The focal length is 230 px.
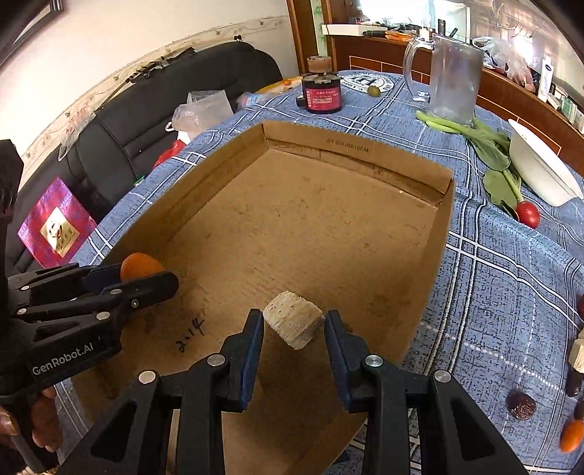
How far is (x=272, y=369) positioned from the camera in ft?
0.393

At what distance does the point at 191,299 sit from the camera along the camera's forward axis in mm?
155

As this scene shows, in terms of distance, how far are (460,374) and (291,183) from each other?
0.683 feet

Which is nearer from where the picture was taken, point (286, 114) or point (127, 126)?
point (286, 114)

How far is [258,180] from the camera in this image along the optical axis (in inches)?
8.93

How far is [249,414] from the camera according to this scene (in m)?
0.104

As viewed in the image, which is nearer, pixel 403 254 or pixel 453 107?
pixel 403 254

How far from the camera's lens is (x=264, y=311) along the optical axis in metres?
0.120

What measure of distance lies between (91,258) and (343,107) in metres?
0.409

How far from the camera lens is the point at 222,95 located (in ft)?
2.219

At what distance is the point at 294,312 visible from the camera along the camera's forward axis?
112 millimetres

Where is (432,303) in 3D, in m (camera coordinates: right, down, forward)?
(0.094, 0.043, 0.131)

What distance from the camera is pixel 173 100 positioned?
2.601 feet

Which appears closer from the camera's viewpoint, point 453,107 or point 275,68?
point 453,107

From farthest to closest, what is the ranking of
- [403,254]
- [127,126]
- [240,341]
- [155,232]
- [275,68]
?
[275,68]
[127,126]
[155,232]
[403,254]
[240,341]

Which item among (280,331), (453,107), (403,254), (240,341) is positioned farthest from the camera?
(453,107)

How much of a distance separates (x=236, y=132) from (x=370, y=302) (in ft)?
0.894

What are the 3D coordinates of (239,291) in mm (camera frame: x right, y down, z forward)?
(-36, 37, 154)

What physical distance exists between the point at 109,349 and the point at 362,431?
5.25 inches

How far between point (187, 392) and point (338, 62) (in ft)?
4.290

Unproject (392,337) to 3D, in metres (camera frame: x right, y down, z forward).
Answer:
(0.058, 0.056, 0.116)

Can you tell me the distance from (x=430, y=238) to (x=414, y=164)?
62 millimetres

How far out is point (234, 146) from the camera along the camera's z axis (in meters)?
0.225
